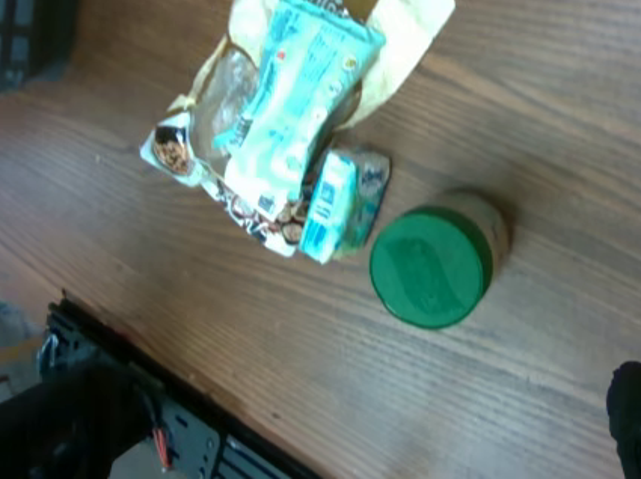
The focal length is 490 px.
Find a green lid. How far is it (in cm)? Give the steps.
Pixel: (432, 261)
Opposite edges: (388, 309), (474, 224)
Apparent span = √((474 − 388)² + (309 − 224)²) = 121 px
Actual span ≈ 6.8 cm
Depth = focal length × actual span / apparent span = 490 × 6.8 / 121 = 27.5 cm
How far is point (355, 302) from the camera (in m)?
0.385
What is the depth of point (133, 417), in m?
0.468
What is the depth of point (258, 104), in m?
0.328
